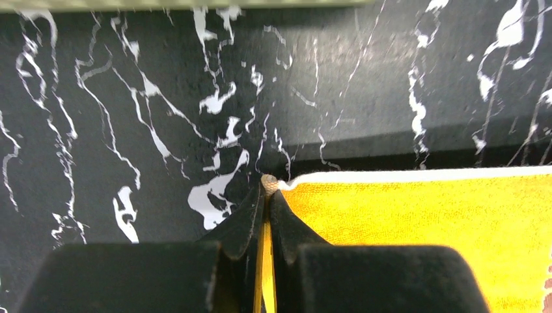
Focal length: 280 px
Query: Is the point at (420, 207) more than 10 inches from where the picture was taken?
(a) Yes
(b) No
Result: (b) No
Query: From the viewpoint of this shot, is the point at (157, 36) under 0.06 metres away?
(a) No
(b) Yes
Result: (a) No
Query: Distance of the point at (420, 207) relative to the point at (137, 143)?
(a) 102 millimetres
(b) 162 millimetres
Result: (b) 162 millimetres
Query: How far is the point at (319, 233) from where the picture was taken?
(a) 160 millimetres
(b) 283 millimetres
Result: (a) 160 millimetres
